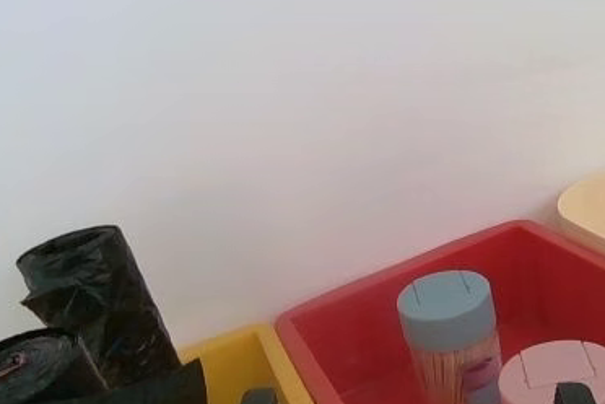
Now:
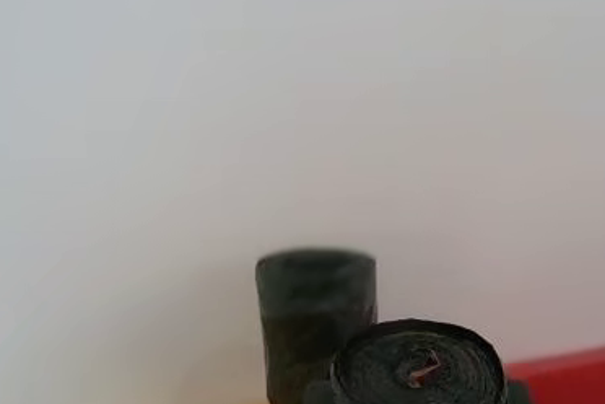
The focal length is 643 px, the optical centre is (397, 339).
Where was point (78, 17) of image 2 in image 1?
out of view
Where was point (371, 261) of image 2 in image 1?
[125, 229]
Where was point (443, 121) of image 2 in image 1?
[167, 84]
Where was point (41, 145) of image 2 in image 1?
out of view
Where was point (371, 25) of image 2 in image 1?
[58, 14]
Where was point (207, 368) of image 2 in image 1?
hidden
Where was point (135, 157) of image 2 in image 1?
out of view
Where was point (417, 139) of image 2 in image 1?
[147, 107]
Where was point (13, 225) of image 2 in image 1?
out of view
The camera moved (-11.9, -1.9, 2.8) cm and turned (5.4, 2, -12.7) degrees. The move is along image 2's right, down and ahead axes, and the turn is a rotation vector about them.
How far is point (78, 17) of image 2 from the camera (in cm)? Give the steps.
Same point in image 1: out of view, so can't triangulate
Depth by eye ≈ 23.2 cm
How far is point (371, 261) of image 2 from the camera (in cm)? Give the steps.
Same point in image 1: (125, 229)
Lens distortion: small
With the camera's turn undone = (125, 229) rotated by (-5.4, -2, 12.7) degrees = (127, 230)
Parallax in x = 127 - 371 = -244 px
Pixels from centre = 127 - 397 = -270 px
Depth = (focal length × move right - pixels from centre × move ahead) / parallax = (643 × (-11.9) - (-270) × 2.8) / (-244) = (-7651.7 - (-756)) / (-244) = -6895.7 / (-244) = 28.3 cm
